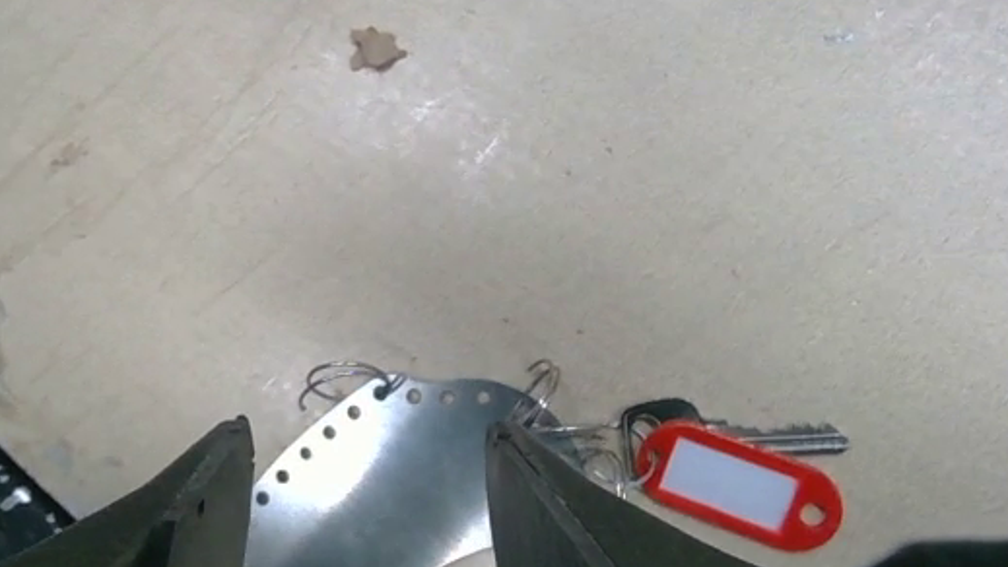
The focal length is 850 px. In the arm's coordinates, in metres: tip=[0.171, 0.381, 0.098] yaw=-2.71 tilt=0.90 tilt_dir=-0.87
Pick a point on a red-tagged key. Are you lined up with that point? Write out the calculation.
Red-tagged key: at (733, 484)
Going straight down, the gripper lands at: (471, 446)
Offset right in the picture ≈ 0.066 m
Offset up in the picture ≈ -0.010 m
Picture right, in the arm's axes = (cos(yaw), sin(yaw)) = (cos(-2.71), sin(-2.71)) = (-0.908, -0.418)
Picture up, in the arm's axes = (-sin(yaw), cos(yaw)) = (0.418, -0.908)
Move = offset right * picture right + offset up * picture up = 0.066 * (-0.908, -0.418) + (-0.010) * (0.418, -0.908) = (-0.064, -0.019) m
Target = tip + move = (0.171, 0.381) + (-0.064, -0.019) = (0.107, 0.362) m
Length of the move = sqrt((-0.064)^2 + (-0.019)^2) = 0.067 m
Lined up (within 0.02 m)? 0.067 >= 0.02, so no
